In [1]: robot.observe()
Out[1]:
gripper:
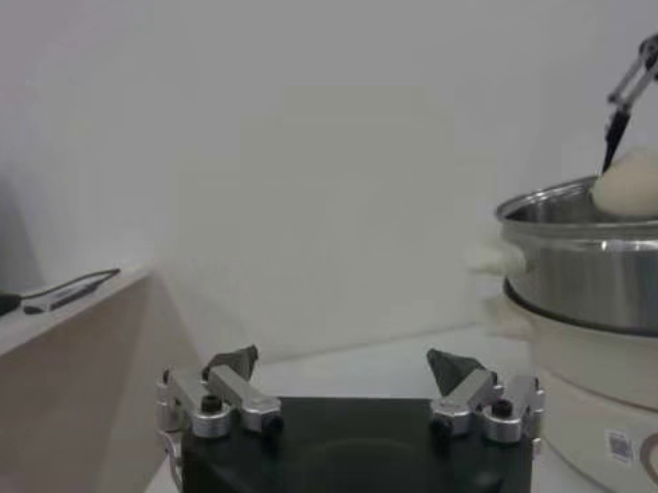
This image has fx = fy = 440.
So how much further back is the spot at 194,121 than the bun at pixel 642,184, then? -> Estimated 12.0 inches.
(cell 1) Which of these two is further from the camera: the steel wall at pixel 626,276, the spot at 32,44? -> The spot at 32,44, it's more distant.
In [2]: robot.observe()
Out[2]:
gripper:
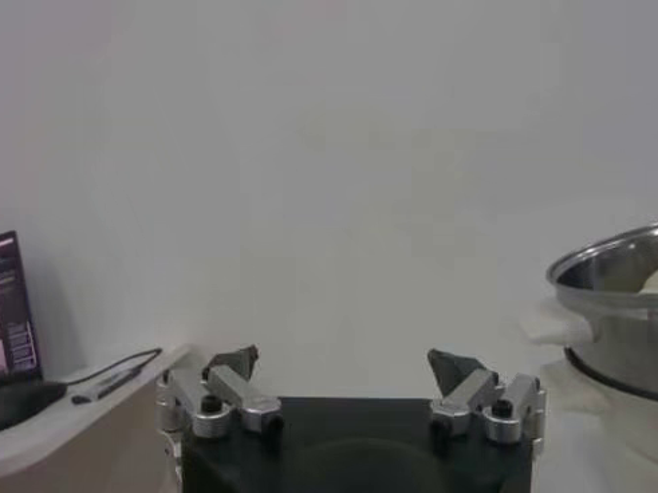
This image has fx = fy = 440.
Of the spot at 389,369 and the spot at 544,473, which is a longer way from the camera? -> The spot at 389,369 is deeper.
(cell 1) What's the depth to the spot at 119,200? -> I'd estimate 28.4 inches.
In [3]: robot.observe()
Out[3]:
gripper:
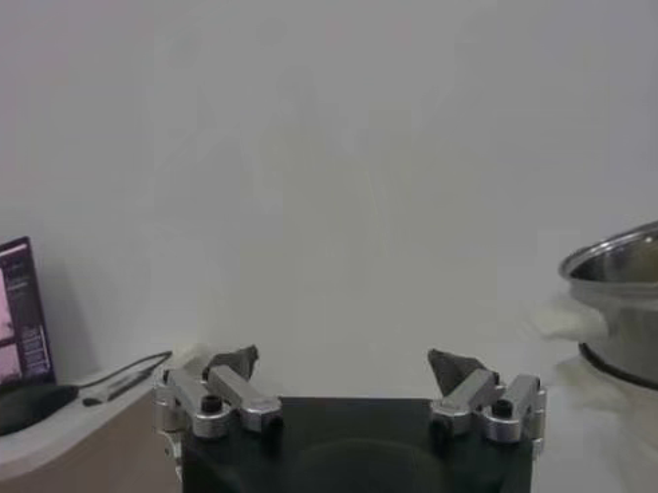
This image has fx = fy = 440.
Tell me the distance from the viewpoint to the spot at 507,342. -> 25.7 inches or so.
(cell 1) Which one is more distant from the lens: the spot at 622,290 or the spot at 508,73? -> The spot at 508,73, I'd say.
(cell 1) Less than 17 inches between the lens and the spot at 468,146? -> No.
